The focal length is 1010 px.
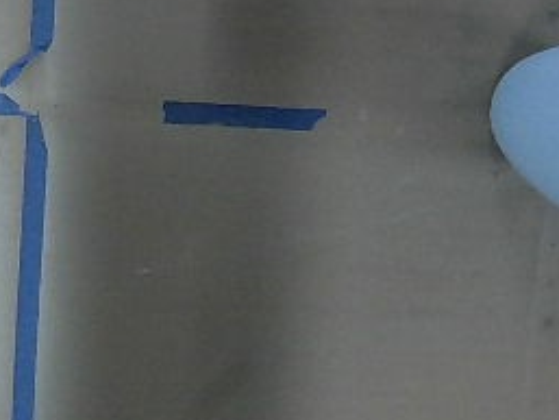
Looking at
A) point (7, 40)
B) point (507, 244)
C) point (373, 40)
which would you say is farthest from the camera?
point (507, 244)

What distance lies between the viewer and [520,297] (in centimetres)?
50.1

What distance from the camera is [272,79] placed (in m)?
0.454

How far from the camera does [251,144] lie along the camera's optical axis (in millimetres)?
459

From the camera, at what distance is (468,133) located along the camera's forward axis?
47.6 centimetres

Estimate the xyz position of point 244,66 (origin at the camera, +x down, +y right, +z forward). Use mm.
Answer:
(-64, -15, 450)

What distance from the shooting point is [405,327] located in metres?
0.494

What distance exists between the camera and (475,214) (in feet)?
1.596

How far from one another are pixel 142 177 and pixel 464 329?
0.556ft

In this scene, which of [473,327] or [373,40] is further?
[473,327]

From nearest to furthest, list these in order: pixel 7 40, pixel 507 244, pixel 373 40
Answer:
pixel 7 40 < pixel 373 40 < pixel 507 244

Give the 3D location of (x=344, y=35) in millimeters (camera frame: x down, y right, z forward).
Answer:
(-78, 30, 455)

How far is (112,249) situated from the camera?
1.509 feet

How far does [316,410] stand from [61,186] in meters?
0.161

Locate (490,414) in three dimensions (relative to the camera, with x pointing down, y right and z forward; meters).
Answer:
(0.096, 0.099, 0.513)

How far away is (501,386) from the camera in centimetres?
51.0

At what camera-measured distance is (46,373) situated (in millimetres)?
469

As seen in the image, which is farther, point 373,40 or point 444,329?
point 444,329

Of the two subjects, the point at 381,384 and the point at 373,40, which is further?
the point at 381,384

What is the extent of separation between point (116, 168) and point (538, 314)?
21.2 centimetres

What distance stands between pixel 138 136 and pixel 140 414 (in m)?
0.132

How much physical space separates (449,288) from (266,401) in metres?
0.101

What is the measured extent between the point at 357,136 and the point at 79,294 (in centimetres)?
14.7
